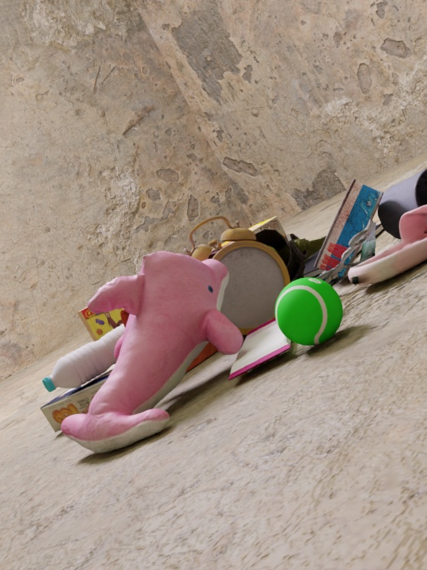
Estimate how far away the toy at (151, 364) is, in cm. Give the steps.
Edges: (222, 263), (62, 432)
Physical size ≈ 24.7 cm
Size in the image = √((222 − 62)² + (432 − 263)²) = 233 px
Focal length ≈ 730 px
Distance = focal length × physical size / size in the image = 730 × 24.7 / 233 = 77.4 cm
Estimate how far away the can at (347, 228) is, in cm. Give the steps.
Edges: (369, 186), (325, 280)
Physical size ≈ 13.8 cm
Size in the image = √((369 − 325)² + (280 − 186)²) = 104 px
Distance = focal length × physical size / size in the image = 730 × 13.8 / 104 = 96.9 cm
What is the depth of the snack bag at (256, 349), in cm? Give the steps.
Edges: (228, 376), (291, 341)
Physical size ≈ 7.9 cm
Size in the image = √((291 − 228)² + (376 − 341)²) = 72 px
Distance = focal length × physical size / size in the image = 730 × 7.9 / 72 = 80.1 cm
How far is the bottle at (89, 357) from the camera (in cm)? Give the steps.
Edges: (43, 379), (121, 336)
Physical size ≈ 11.5 cm
Size in the image = √((121 − 43)² + (379 − 336)²) = 89 px
Distance = focal length × physical size / size in the image = 730 × 11.5 / 89 = 94.3 cm
